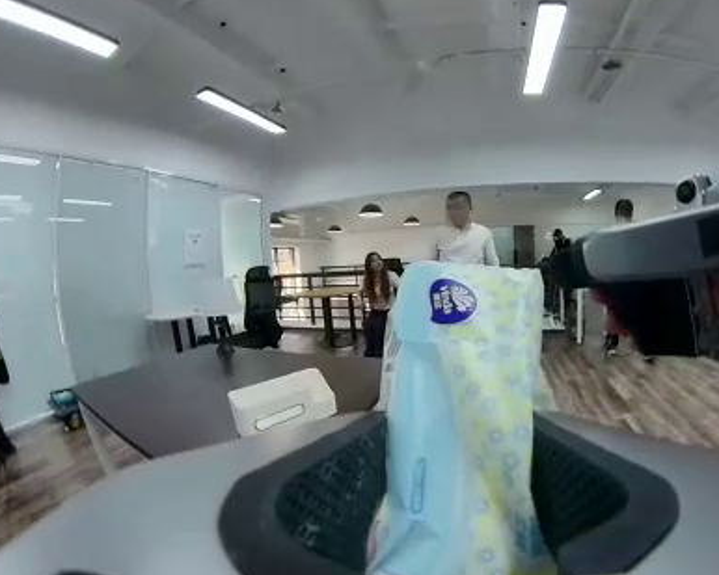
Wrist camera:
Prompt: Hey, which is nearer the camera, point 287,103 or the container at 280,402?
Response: container at 280,402

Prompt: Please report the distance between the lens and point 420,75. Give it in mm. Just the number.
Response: 3231

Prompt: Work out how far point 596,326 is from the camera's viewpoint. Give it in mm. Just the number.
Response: 2713

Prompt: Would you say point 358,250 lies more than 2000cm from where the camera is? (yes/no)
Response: No.

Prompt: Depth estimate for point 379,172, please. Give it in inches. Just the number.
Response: 162.5

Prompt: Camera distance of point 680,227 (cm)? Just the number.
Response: 6.7

